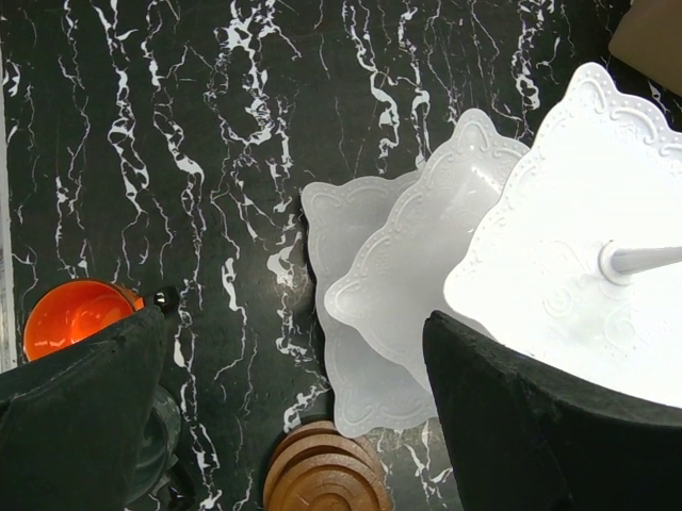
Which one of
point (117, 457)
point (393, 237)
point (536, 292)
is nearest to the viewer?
point (117, 457)

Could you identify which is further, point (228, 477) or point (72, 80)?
point (72, 80)

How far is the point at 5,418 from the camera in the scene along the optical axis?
0.064 meters

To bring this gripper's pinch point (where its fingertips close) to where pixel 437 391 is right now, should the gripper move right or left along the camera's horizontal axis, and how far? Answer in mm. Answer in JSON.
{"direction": "right", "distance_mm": 43}

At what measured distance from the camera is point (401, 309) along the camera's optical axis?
1.097 ft

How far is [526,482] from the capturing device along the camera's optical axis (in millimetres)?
83

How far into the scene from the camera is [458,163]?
360 millimetres

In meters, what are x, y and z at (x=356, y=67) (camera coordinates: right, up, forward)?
(0.016, 0.206, 0.510)

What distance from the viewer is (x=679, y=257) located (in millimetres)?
205

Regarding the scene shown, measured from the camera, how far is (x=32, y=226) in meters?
0.421

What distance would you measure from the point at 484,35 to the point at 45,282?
543 millimetres

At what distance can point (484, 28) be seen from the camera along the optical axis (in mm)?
547

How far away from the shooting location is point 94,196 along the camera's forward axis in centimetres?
43.6

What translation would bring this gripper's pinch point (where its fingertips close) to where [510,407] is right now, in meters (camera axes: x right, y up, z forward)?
(0.048, -0.010, -0.058)

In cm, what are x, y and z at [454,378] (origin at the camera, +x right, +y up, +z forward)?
(2.9, -3.2, 12.0)

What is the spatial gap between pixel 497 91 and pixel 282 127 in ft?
0.814

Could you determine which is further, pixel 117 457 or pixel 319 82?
pixel 319 82

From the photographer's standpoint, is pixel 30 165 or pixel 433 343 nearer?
pixel 433 343

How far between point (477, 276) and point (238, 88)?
368mm

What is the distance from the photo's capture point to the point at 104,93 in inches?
17.88

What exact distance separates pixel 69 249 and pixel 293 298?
22.4cm

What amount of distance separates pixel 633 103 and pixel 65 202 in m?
0.458

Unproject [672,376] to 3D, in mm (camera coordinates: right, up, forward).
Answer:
(157, -58, 232)

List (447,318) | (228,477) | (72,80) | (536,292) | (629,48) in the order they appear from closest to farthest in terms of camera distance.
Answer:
(447,318) < (536,292) < (228,477) < (72,80) < (629,48)

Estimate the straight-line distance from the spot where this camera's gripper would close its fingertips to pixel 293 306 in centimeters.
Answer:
31.2

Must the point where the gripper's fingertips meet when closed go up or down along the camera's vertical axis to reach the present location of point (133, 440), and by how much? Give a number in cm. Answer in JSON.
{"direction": "down", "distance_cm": 3.0}

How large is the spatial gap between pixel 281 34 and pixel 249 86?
7.2 centimetres
